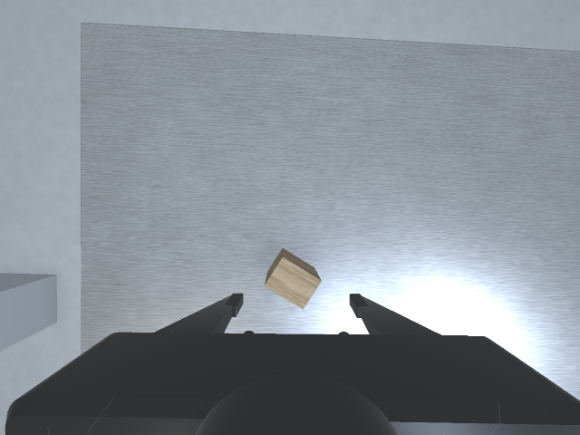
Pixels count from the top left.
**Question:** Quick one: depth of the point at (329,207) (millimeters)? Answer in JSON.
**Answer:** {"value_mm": 329}

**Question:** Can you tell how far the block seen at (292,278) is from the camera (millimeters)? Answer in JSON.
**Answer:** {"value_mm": 273}

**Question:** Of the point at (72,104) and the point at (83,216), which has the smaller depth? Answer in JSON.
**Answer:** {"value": "point at (83,216)"}

